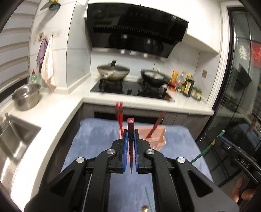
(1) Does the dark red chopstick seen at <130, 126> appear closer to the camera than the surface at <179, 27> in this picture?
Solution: yep
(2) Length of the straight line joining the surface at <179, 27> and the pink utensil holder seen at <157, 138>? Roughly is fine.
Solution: 927 millimetres
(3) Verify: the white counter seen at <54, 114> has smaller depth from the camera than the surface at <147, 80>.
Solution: yep
